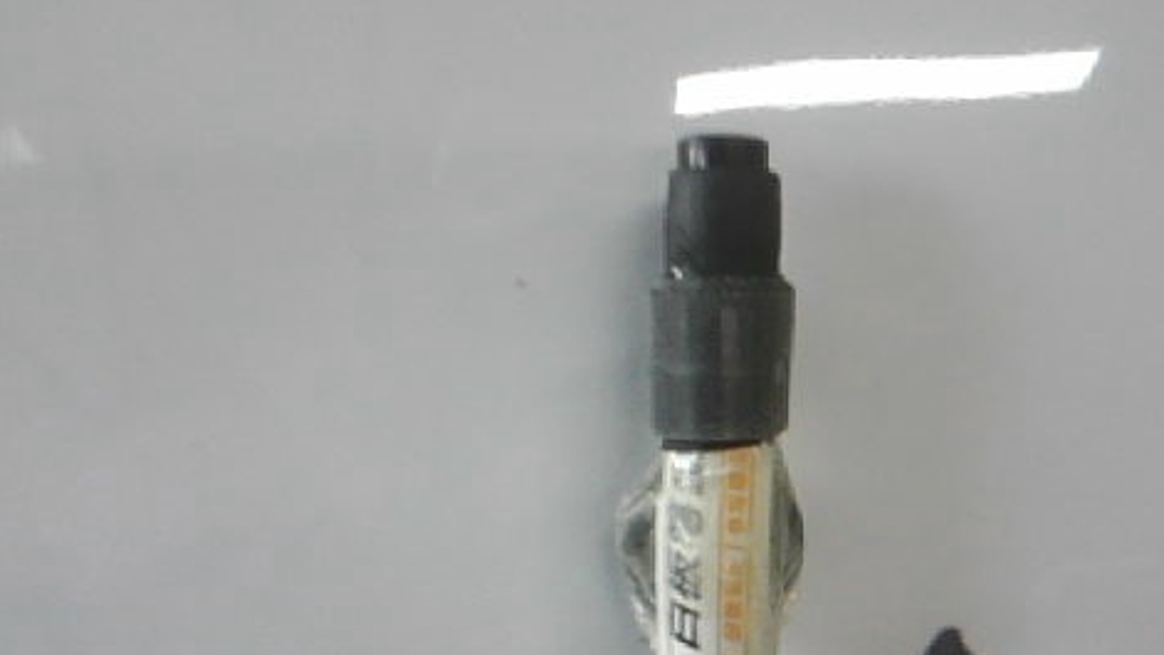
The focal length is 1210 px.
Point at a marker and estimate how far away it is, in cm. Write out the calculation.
Location: (710, 532)
Opposite edges: (633, 587), (789, 587)
Apparent span = 789 - 633 = 156 px
Real span: about 2.4 cm
Depth = focal length * real span / apparent span = 1210 * 2.4 / 156 = 18.6 cm
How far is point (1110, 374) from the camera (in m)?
0.20
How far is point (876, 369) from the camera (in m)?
0.19
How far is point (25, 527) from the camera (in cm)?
19.0
